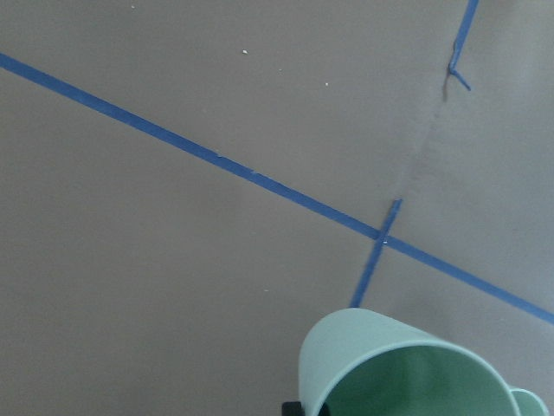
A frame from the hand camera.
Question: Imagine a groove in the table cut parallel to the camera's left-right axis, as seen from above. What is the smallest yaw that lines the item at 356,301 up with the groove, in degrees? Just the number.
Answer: 66

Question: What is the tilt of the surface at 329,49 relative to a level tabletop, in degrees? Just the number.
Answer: 0

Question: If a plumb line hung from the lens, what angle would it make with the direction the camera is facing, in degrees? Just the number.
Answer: 16

